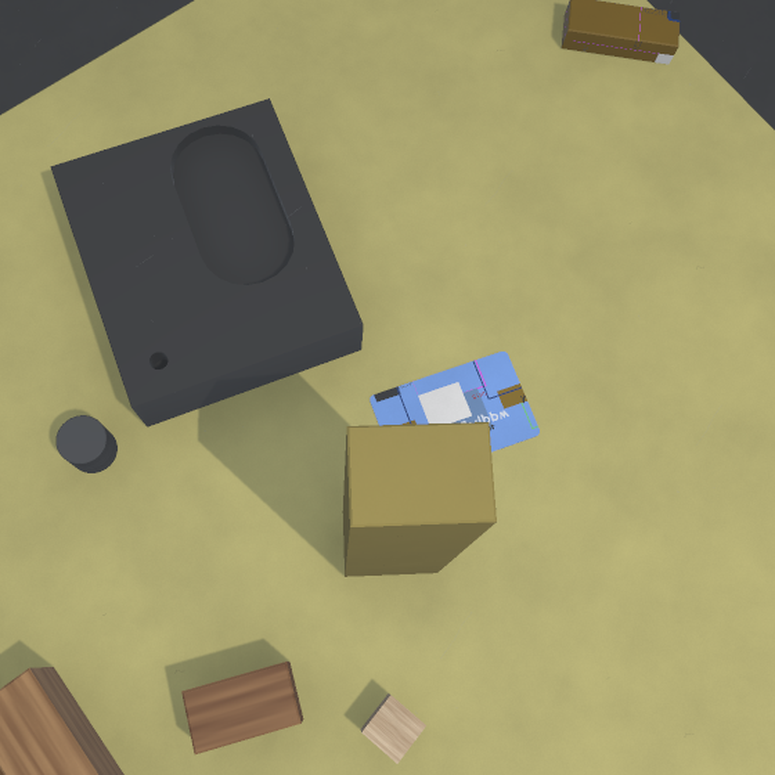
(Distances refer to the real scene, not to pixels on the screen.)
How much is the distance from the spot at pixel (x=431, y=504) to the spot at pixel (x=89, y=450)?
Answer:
9.5 inches
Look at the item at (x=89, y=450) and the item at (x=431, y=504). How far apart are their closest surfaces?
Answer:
5.1 inches
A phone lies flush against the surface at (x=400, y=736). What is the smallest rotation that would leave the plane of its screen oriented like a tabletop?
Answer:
0°
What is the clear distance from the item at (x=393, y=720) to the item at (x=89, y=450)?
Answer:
7.7 inches
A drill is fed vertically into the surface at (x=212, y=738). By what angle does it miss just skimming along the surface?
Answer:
89°
